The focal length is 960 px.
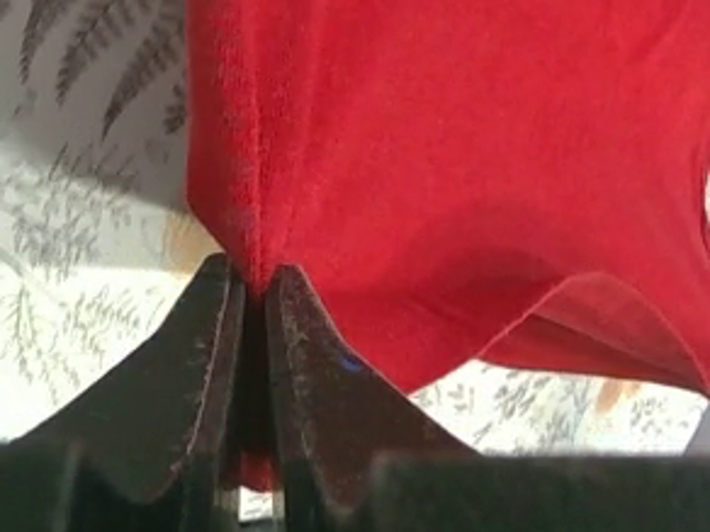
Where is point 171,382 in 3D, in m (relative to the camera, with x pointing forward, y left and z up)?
(0.094, 0.018, -0.011)

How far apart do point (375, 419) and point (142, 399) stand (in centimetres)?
2.2

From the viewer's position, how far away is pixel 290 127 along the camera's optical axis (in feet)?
0.920

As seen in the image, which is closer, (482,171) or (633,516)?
(633,516)

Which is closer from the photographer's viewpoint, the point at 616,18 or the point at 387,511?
the point at 387,511

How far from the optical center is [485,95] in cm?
35.9

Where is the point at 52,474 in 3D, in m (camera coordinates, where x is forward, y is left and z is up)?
(0.034, 0.011, -0.007)

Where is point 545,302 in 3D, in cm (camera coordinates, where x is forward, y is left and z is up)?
(48.6, -9.3, -1.7)

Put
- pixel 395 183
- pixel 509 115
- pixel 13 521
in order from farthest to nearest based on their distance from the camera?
1. pixel 509 115
2. pixel 395 183
3. pixel 13 521

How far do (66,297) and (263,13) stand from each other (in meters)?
0.096

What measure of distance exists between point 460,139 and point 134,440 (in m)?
0.291

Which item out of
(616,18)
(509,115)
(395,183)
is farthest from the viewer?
(616,18)

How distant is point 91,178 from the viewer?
24.9 cm

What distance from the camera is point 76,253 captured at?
0.257m

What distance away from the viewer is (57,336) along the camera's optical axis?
0.264m

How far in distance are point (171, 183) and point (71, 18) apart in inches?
2.48

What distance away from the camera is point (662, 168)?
50.9 centimetres

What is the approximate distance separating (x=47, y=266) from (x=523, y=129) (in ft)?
0.693

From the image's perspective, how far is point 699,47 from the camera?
491mm

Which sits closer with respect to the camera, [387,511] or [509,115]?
[387,511]

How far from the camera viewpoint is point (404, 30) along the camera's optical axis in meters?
0.308

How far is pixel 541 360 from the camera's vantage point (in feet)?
1.670

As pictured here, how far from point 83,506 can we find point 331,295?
306 mm
